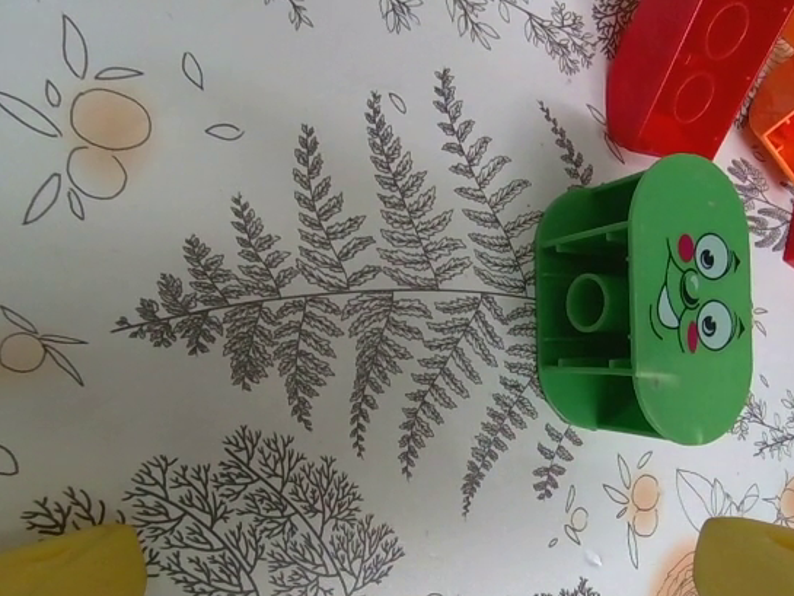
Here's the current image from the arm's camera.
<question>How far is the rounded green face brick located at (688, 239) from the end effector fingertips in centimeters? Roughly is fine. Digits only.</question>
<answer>8</answer>
